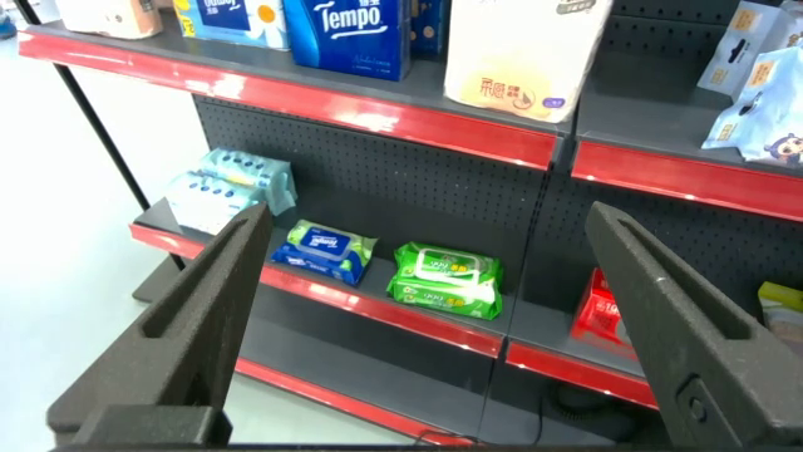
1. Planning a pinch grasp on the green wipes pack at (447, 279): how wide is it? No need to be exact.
11cm.
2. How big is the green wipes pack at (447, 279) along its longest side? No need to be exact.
18cm.
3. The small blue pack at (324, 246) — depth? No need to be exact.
77cm.
